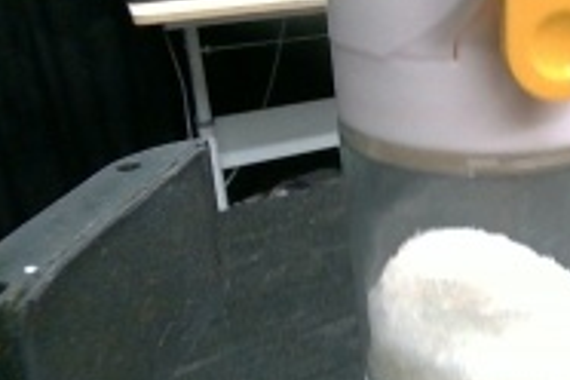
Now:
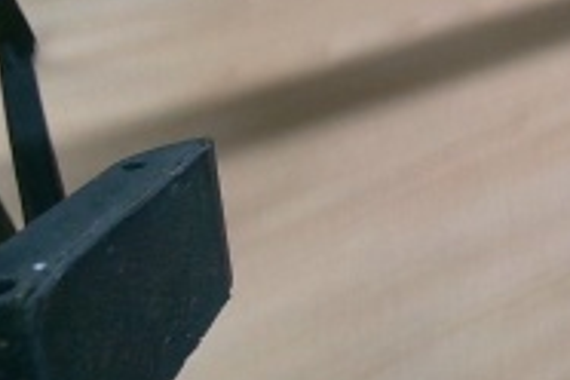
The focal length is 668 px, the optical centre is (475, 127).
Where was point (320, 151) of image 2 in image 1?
out of view
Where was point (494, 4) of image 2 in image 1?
out of view
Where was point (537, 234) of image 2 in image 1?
out of view
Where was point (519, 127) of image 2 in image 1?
out of view
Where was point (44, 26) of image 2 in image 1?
out of view
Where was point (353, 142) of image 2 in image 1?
out of view
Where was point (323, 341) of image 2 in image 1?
out of view
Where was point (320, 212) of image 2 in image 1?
out of view
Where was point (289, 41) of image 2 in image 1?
out of view
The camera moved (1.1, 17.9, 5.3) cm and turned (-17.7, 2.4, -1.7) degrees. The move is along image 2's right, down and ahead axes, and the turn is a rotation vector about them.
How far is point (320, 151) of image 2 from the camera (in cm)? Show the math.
Match in image 1: out of view, so can't triangulate
Depth ≈ 25.2 cm
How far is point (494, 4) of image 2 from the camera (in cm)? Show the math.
Match in image 1: out of view, so can't triangulate
Depth ≈ 34.8 cm
